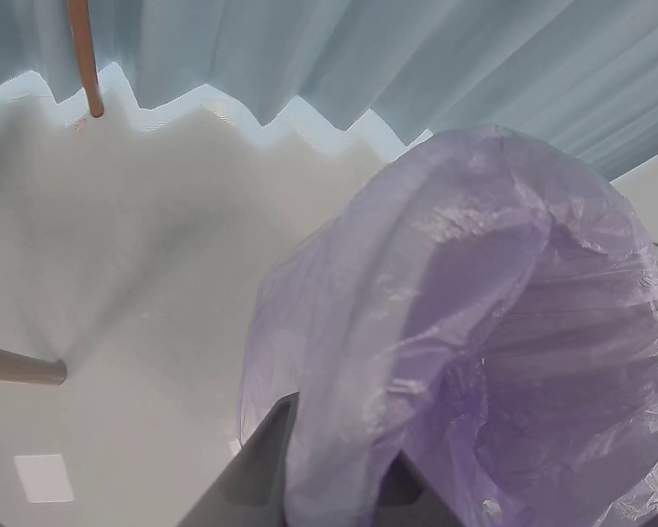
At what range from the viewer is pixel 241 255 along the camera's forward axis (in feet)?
1.399

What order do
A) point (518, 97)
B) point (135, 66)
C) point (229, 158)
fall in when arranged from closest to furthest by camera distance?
point (135, 66), point (229, 158), point (518, 97)

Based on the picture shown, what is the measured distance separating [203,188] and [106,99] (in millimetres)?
268

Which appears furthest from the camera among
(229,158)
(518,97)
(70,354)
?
(518,97)

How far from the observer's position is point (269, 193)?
48.7 centimetres

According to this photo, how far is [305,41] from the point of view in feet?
1.120

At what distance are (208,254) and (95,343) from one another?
20.5 centimetres

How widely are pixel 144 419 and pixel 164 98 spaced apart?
50.2 centimetres

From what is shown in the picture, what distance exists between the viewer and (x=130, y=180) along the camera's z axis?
0.368 m

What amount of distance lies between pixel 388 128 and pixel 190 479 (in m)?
0.815

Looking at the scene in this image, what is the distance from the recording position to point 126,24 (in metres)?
0.270

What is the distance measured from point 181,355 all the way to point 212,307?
0.080 m

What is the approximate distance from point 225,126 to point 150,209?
0.744 feet

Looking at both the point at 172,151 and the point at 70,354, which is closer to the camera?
the point at 70,354

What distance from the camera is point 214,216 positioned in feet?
1.388

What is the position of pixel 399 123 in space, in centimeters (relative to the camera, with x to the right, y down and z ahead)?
(17.9, -34.6, 64.4)

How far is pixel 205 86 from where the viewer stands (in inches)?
18.92

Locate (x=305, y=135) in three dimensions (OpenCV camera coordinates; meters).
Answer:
(-0.048, -0.276, 0.572)

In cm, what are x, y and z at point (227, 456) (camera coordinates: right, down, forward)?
(-13.5, 26.7, 32.7)

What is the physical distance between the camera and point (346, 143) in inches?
24.68

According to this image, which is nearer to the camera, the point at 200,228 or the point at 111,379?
the point at 111,379

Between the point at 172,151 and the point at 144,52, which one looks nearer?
the point at 144,52

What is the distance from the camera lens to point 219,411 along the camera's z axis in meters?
0.343
